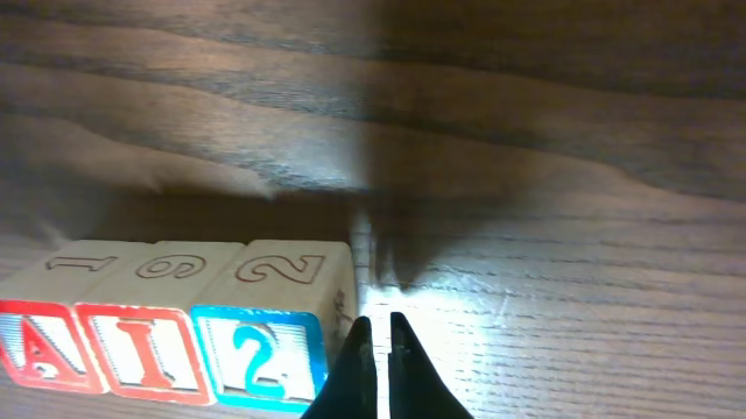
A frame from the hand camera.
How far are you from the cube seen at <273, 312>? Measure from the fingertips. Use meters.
0.029
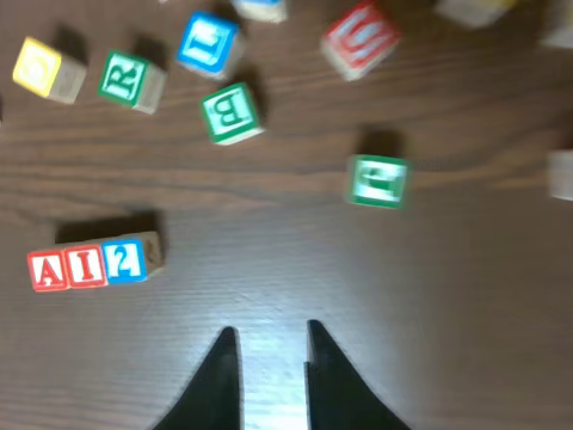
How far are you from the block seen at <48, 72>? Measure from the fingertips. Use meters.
0.254
